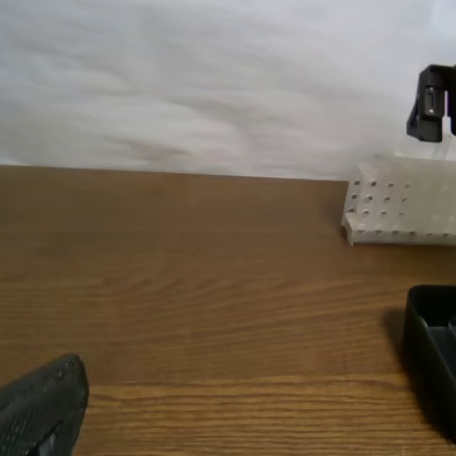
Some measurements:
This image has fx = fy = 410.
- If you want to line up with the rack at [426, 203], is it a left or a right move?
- Right.
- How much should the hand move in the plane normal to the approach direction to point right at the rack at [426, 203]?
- 6.1 in to the right and 4.4 in down.
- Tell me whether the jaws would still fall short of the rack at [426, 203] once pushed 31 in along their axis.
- No.
